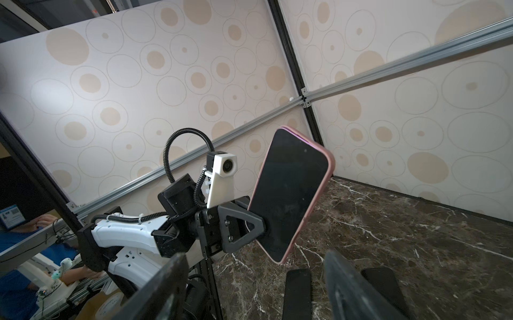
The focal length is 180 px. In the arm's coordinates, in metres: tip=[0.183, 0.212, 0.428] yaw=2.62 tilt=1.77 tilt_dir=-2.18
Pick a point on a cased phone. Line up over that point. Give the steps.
Cased phone: pixel (291, 194)
Where the gripper would land: below the image
Offset right in the image ≈ 0.033 m
Offset up in the image ≈ 0.096 m
Image right, in the arm's axes = (cos(yaw), sin(yaw)) = (cos(2.62), sin(2.62)) = (-0.867, 0.498)
Image up, in the arm's axes = (-sin(yaw), cos(yaw)) = (-0.498, -0.867)
Move = offset right × image right + offset up × image up = 0.033 × (-0.867, 0.498) + 0.096 × (-0.498, -0.867) = (-0.076, -0.067) m
New position = tip + move = (0.183, 0.212) + (-0.076, -0.067) = (0.107, 0.145) m
Length of the move = √((-0.076)² + (-0.067)²) = 0.101 m
Lined up to begin with (within 0.02 m)? 0.101 ≥ 0.02, so no
